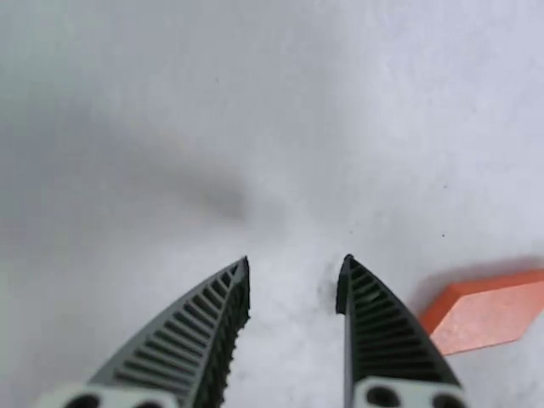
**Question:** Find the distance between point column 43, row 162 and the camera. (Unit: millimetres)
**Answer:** Looks like 129 mm.

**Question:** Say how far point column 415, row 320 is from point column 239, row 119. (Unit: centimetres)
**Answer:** I get 8.5 cm.

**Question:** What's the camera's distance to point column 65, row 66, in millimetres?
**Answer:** 126 mm or so.

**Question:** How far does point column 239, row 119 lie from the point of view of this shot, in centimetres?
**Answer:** Point column 239, row 119 sits about 13.5 cm away.

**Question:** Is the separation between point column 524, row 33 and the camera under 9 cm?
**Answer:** No

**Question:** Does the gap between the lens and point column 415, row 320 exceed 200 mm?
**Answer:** No

